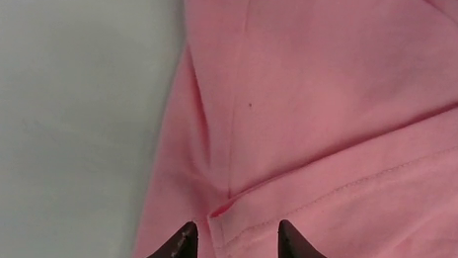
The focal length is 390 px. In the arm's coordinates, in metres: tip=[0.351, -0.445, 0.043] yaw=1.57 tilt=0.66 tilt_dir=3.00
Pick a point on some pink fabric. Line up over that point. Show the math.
Pink fabric: at (347, 97)
Going straight down, the gripper lands at: (229, 212)
Offset right in the picture ≈ 0.051 m
Offset up in the picture ≈ 0.049 m
Picture right, in the arm's axes = (cos(yaw), sin(yaw)) = (cos(1.57), sin(1.57)) = (0.001, 1.000)
Picture up, in the arm's axes = (-sin(yaw), cos(yaw)) = (-1.000, 0.001)
Move = offset right * picture right + offset up * picture up = 0.051 * (0.001, 1.000) + 0.049 * (-1.000, 0.001) = (-0.049, 0.051) m
New position = tip + move = (0.351, -0.445) + (-0.049, 0.051) = (0.302, -0.394) m
Length of the move = sqrt((-0.049)^2 + 0.051^2) = 0.071 m
Lined up to begin with (within 0.02 m)? 0.071 >= 0.02, so no
